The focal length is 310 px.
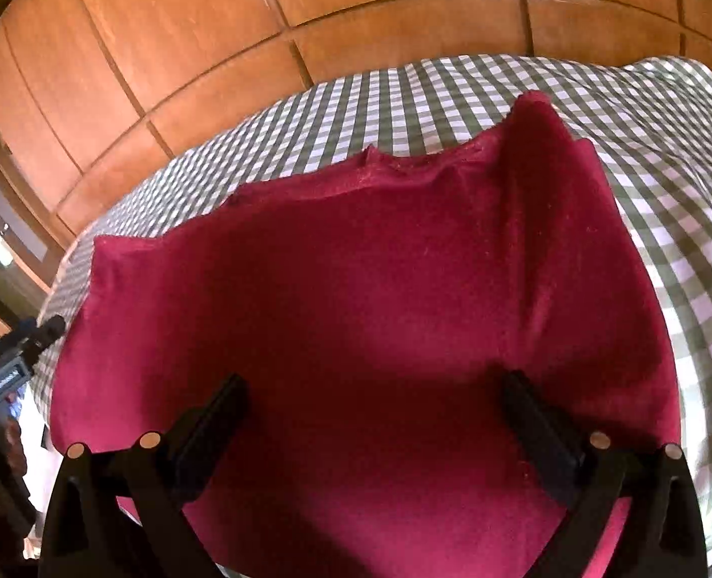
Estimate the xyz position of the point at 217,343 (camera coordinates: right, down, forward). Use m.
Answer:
(-0.071, 0.027, 0.146)

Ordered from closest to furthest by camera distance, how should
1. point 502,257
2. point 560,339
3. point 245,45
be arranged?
point 560,339 < point 502,257 < point 245,45

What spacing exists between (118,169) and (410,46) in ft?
2.67

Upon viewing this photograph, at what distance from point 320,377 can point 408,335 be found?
3.9 cm

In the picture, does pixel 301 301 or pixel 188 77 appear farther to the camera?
pixel 188 77

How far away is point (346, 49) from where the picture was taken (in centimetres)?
41.1

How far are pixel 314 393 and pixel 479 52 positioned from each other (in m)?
0.55

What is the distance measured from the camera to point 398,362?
11.7 centimetres

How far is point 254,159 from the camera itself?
0.37 metres

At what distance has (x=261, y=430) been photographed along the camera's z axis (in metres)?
0.12

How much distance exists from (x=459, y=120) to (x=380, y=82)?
0.636 feet

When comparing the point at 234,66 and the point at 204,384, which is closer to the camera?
the point at 204,384

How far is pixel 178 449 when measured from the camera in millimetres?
68

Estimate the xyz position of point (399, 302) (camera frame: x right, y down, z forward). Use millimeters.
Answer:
(18, 6, 131)

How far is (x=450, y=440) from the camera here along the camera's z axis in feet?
0.31

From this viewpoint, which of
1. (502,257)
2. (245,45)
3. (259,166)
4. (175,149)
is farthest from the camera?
(175,149)

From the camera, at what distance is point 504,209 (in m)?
0.14

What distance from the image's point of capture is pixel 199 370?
0.14m

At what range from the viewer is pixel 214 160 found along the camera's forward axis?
0.45 metres

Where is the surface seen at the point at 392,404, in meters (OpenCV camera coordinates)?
(0.013, 0.043, 0.108)

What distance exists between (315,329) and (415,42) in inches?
19.90

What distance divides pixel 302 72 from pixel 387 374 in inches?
21.81

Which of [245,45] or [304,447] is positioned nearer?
[304,447]
